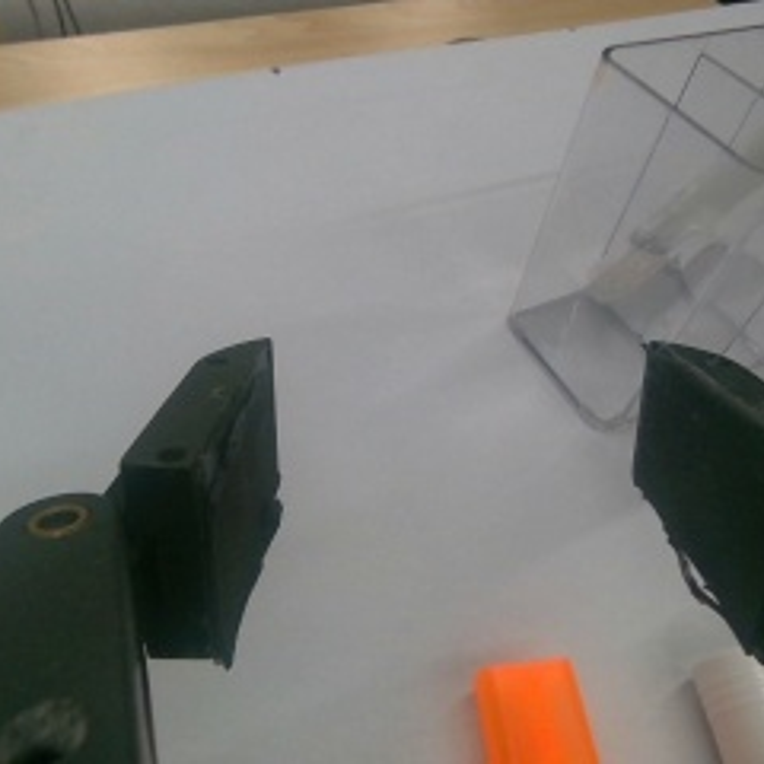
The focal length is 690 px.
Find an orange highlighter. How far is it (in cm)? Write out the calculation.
Location: (536, 724)
Edges: (482, 722), (583, 709)
Span in pixels = √((583 - 482)² + (722 - 709)²) = 102 px
Actual span ≈ 2.3 cm
Distance from the camera = focal length × actual span / span in pixels = 690 × 2.3 / 102 = 15.6 cm
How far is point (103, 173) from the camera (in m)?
0.28
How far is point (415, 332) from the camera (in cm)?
24.8
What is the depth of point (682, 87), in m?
0.21
